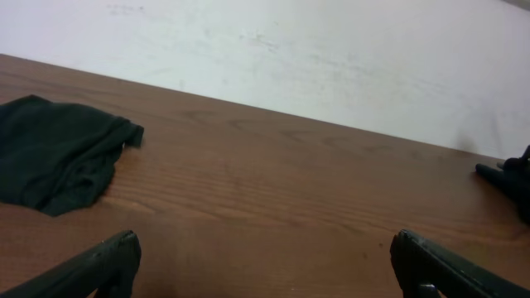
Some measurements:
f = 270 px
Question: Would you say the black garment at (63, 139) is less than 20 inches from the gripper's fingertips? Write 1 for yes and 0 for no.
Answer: 1

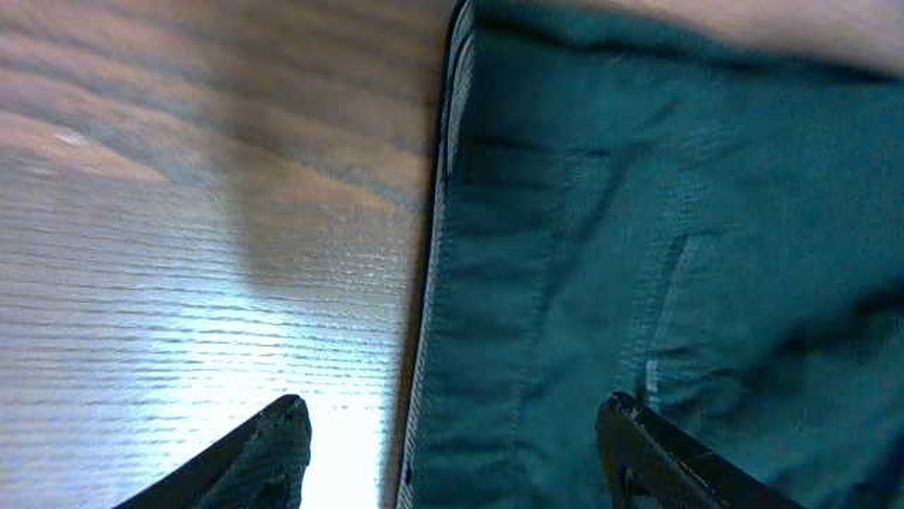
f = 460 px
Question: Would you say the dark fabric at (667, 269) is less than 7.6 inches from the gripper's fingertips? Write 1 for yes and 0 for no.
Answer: 1

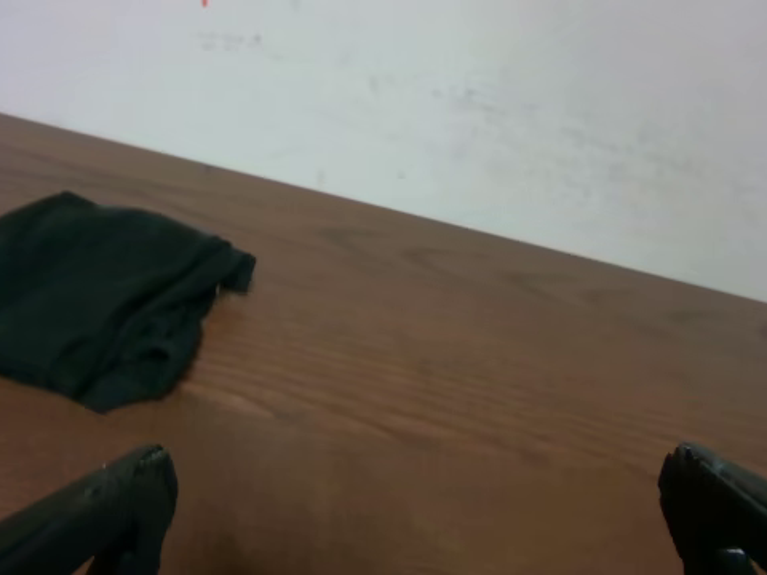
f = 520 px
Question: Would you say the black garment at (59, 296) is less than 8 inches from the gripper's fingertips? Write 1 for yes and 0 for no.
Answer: 0

